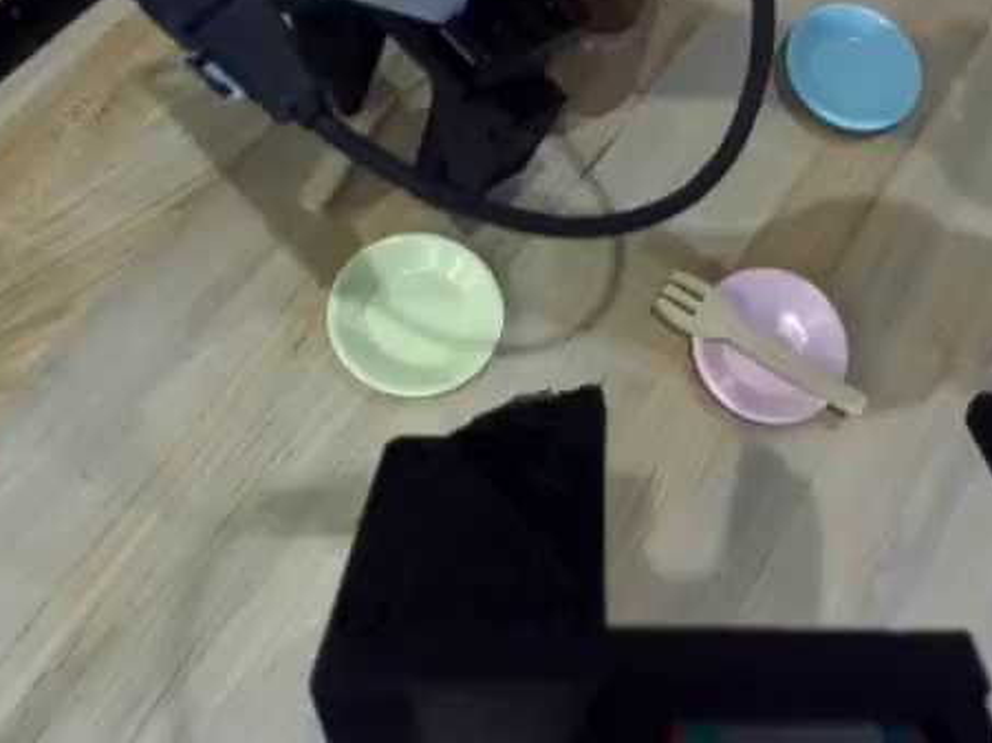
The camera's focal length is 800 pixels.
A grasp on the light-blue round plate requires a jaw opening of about 79 millimeters.
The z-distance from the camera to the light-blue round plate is 452 millimeters.
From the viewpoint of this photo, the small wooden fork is 387 millimeters away.
